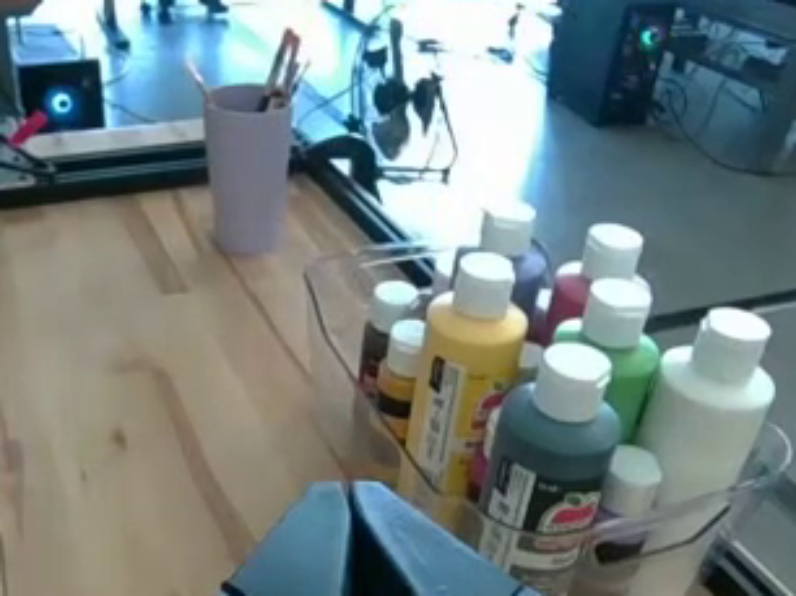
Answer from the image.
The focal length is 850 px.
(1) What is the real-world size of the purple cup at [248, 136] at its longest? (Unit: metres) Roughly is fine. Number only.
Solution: 0.14
